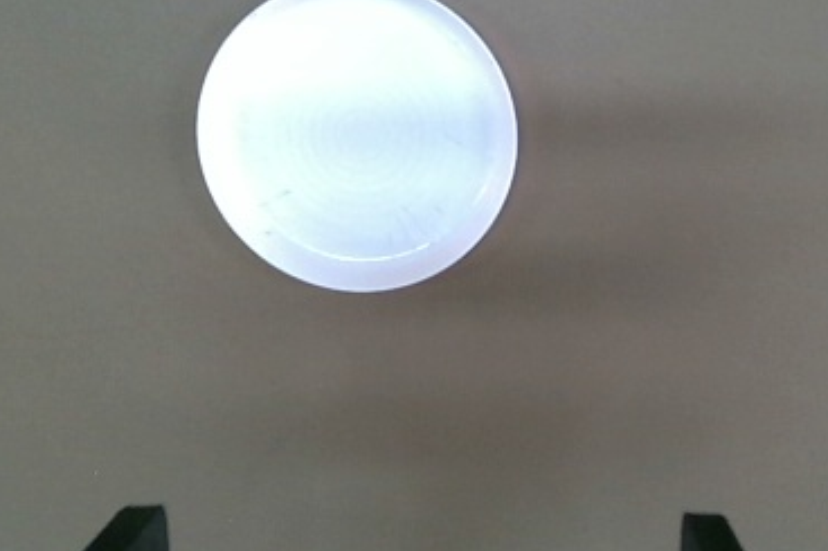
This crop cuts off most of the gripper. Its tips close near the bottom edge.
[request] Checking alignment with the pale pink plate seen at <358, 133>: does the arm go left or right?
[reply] Left
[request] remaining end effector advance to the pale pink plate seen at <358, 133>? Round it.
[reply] 14 in
